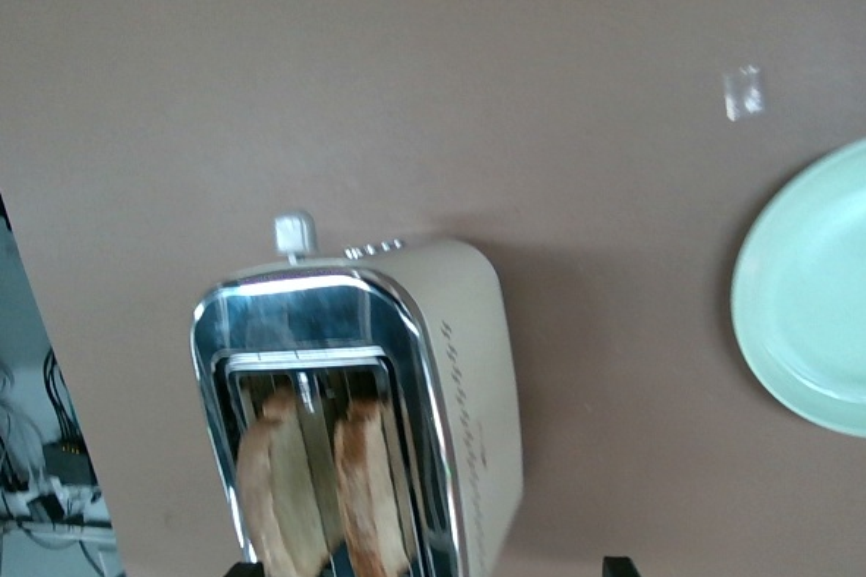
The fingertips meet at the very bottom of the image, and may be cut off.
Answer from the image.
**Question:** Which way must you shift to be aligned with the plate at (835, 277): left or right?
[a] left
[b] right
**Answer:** b

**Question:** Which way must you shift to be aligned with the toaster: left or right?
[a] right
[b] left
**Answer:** b

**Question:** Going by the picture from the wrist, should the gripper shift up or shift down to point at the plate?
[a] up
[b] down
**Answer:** a

